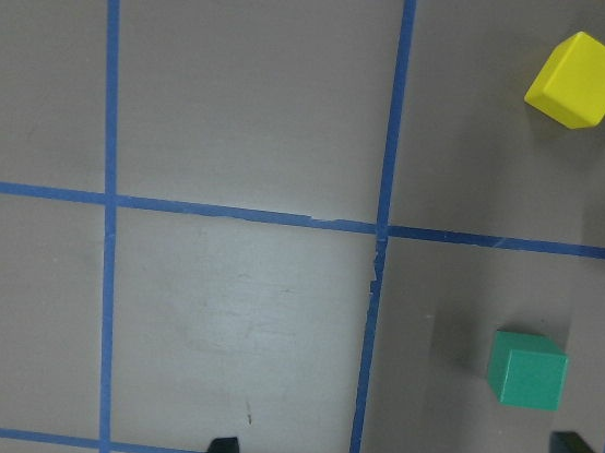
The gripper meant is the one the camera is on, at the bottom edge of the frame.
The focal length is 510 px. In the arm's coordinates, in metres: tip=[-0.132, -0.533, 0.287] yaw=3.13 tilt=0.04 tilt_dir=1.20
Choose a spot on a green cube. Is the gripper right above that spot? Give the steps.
Green cube: at (526, 373)
Going straight down, the gripper lands at: (372, 277)
Gap right in the picture ~ 0.124 m
Gap up in the picture ~ -0.073 m
Picture right, in the arm's axes = (cos(yaw), sin(yaw)) = (cos(3.13), sin(3.13)) = (-1.000, 0.012)
Picture up, in the arm's axes = (-sin(yaw), cos(yaw)) = (-0.012, -1.000)
Move = gap right * picture right + gap up * picture up = 0.124 * (-1.000, 0.012) + (-0.073) * (-0.012, -1.000) = (-0.123, 0.074) m
Goal = tip + move = (-0.132, -0.533) + (-0.123, 0.074) = (-0.255, -0.459) m
Length of the move = sqrt((-0.123)**2 + 0.074**2) = 0.144 m
Lined up (within 0.02 m)? 0.144 >= 0.02, so no
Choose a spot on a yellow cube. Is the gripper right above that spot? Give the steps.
Yellow cube: at (582, 76)
Going straight down, the gripper lands at: (372, 277)
Gap right in the picture ~ 0.152 m
Gap up in the picture ~ 0.156 m
Picture right, in the arm's axes = (cos(yaw), sin(yaw)) = (cos(3.13), sin(3.13)) = (-1.000, 0.012)
Picture up, in the arm's axes = (-sin(yaw), cos(yaw)) = (-0.012, -1.000)
Move = gap right * picture right + gap up * picture up = 0.152 * (-1.000, 0.012) + 0.156 * (-0.012, -1.000) = (-0.154, -0.154) m
Goal = tip + move = (-0.132, -0.533) + (-0.154, -0.154) = (-0.286, -0.687) m
Length of the move = sqrt((-0.154)**2 + (-0.154)**2) = 0.218 m
Lined up (within 0.02 m)? 0.218 >= 0.02, so no
